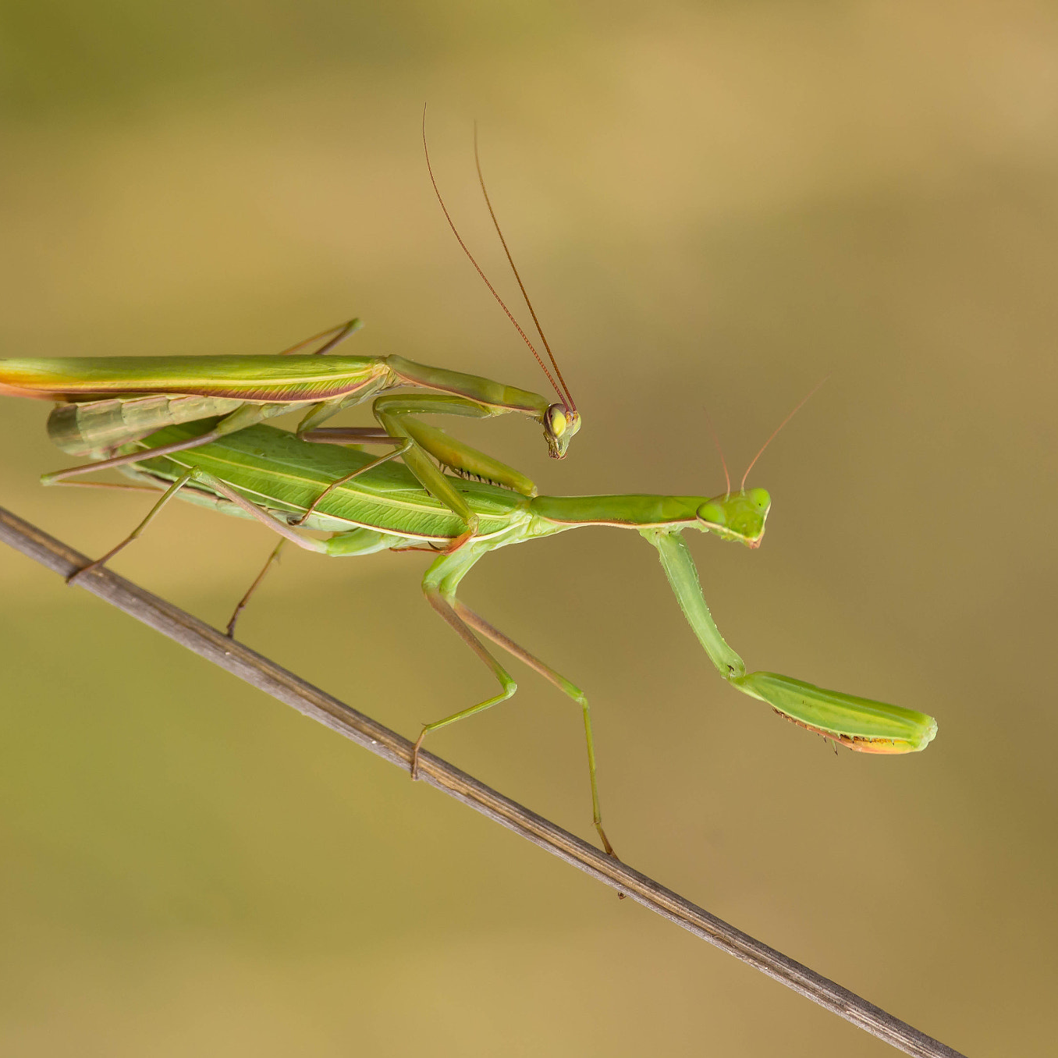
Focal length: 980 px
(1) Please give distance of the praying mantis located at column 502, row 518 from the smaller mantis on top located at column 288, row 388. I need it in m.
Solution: 0.022 m.
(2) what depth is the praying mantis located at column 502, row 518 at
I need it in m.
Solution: 0.091 m.
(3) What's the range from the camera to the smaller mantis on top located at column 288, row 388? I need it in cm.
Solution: 8.3 cm.
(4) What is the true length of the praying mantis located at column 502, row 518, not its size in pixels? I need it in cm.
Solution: 7.6 cm.
